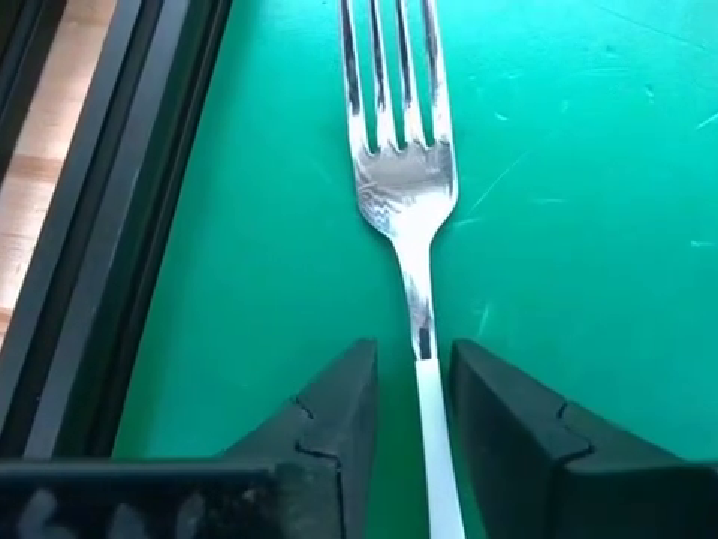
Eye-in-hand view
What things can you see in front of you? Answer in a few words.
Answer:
A fork, a green surface, black rails and gripper fingers
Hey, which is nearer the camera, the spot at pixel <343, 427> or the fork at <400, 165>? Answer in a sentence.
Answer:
The nearer one is the spot at pixel <343, 427>.
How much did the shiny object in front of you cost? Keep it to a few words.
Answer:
Can't tell its price from a photo
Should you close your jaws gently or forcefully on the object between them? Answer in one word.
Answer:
Gently
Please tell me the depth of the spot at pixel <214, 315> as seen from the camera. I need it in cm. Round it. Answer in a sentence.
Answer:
I'd say 12 centimeters.
